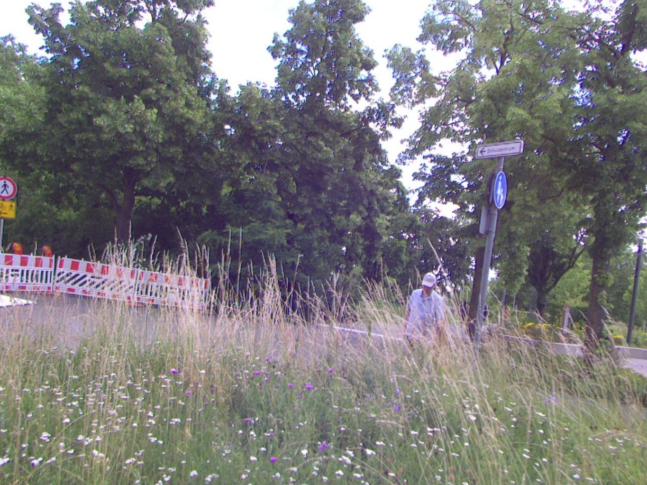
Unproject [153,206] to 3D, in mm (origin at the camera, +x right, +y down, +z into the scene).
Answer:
(-6915, -1397, 21509)

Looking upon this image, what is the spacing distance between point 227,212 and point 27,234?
7.34 m

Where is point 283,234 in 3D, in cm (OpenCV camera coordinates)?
(-116, -20, 1505)

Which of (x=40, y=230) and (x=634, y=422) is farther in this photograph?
(x=40, y=230)

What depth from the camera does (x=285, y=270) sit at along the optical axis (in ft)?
52.7

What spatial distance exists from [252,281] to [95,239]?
597 cm

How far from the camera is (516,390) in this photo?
4816 mm

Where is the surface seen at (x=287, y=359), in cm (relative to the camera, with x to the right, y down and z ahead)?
(-65, 205, 933)

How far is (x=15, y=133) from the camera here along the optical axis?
15.5m

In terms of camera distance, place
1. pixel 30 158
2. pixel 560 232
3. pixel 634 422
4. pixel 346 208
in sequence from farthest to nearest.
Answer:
pixel 346 208
pixel 30 158
pixel 560 232
pixel 634 422

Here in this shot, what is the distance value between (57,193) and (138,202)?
3.55m

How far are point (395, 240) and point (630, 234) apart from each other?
28.0m

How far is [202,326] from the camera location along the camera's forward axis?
4161 millimetres

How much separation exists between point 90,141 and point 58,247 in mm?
4610

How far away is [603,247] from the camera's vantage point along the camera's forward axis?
11317 millimetres

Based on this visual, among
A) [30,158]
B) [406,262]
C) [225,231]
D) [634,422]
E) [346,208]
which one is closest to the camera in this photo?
[634,422]

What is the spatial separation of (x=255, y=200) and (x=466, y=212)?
6624 mm

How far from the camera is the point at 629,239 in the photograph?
1112 centimetres

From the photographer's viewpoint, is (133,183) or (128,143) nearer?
(128,143)

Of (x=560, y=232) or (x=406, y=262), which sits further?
(x=406, y=262)

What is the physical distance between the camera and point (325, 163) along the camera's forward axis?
17.7 meters

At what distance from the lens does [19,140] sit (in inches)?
613

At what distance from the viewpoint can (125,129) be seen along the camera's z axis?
14140 millimetres
